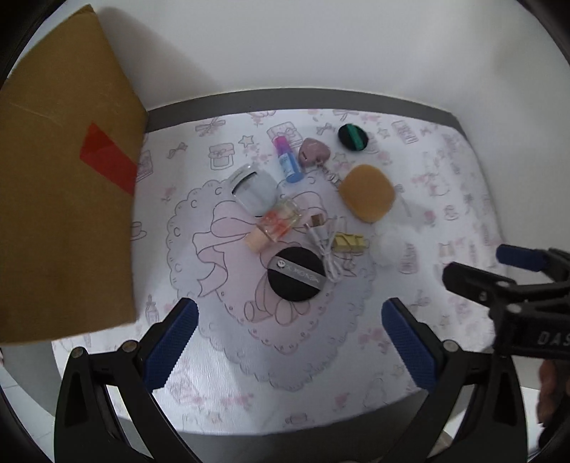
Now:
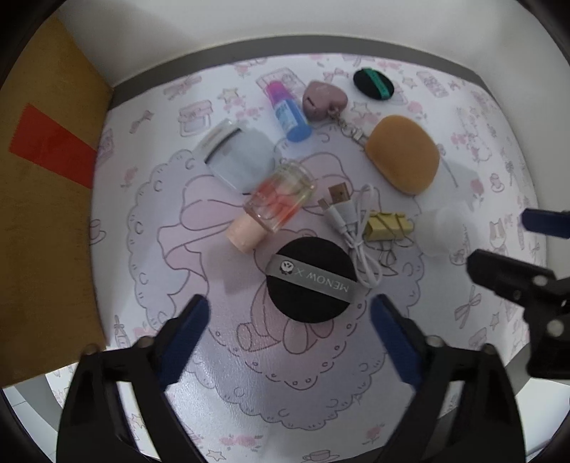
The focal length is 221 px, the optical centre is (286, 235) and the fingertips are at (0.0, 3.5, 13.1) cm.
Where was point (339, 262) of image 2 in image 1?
[314, 263]
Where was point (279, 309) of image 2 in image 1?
[275, 292]
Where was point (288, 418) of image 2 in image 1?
[274, 378]
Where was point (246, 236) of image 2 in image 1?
[257, 243]
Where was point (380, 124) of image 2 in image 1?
[351, 172]
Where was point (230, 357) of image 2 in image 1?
[237, 326]
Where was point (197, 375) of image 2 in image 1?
[211, 340]
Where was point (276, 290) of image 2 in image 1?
[273, 279]
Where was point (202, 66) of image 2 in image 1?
[225, 111]
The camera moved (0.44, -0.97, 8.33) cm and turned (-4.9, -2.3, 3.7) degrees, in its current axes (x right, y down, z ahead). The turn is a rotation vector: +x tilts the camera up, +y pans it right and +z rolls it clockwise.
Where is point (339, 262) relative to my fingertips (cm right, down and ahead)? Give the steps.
Match in image 1: (314, 263)
Lens distortion: small
Corrected for the turn = (314, 263) rotated by (4.9, 2.3, -3.7) degrees = (324, 242)
Parallax in y = 242 - 262 = -20 px
Pixels from centre = 242 - 235 = 7 px
Depth = (focal length · move down - pixels from centre · move ahead) / parallax = (221 · (-0.97) - 7 · 8.33) / (-20) = (-214.37 - 58.31) / (-20) = -272.68 / (-20) = 13.6 cm
Right of the camera = (x - centre x) · depth / focal length = (339 - 286) · 13.6 / 221 = 3.3 cm
Down from the camera = (y - centre y) · depth / focal length = (262 - 235) · 13.6 / 221 = 1.7 cm
From the fingertips = (right, down, depth) - fingertips = (3.3, 1.7, 13.6) - (0.0, 3.5, 13.1) = (3.3, -1.8, 0.5) cm
Would the fingertips close on that exact spot? maybe
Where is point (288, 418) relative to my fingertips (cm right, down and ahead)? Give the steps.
Match in image 1: (274, 378)
Lens distortion: too large to triangulate
Depth by eye ≈ 13.0 cm
Right of the camera ≈ 0.1 cm
Down from the camera ≈ 14.6 cm
From the fingertips = (right, down, depth) - fingertips = (0.1, 14.6, 13.0) - (0.0, 3.5, 13.1) = (0.1, 11.1, -0.1) cm
Would the fingertips close on that exact spot? no
